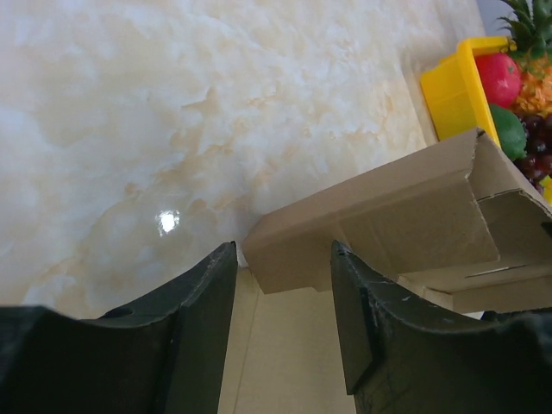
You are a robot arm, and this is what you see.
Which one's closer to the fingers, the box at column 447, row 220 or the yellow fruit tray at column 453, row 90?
box
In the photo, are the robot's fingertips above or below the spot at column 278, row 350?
above
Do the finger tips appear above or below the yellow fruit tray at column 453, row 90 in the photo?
below
